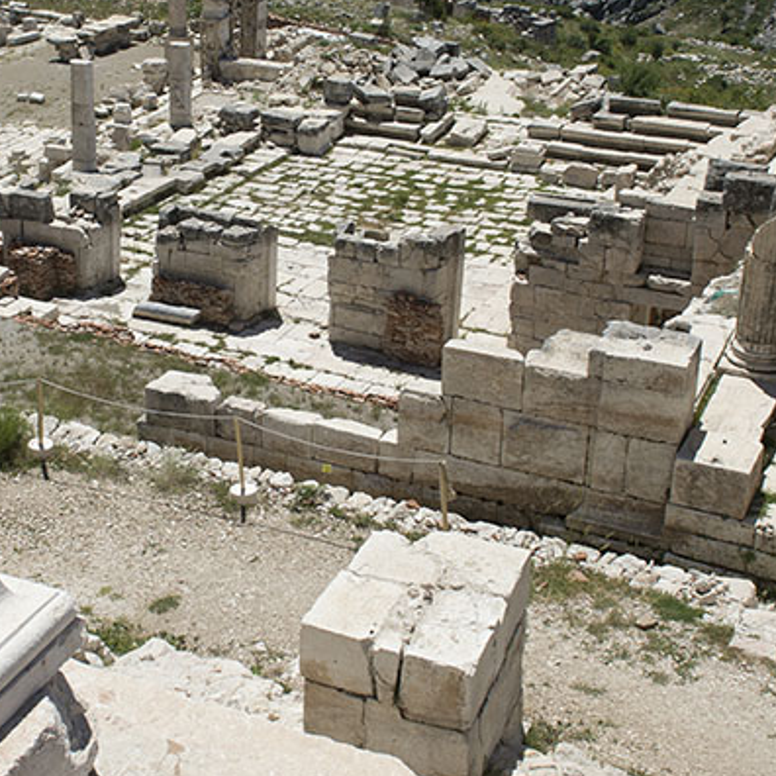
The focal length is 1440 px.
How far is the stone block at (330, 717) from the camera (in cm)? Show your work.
Edge pixels: (305, 680), (363, 746)
Actual size ≈ 38.9 cm
Size in the image = sqrt((363 - 305)^2 + (746 - 680)^2) = 88 px
Depth = focal length * actual size / size in the image = 1440 * 38.9 / 88 = 636.5 cm
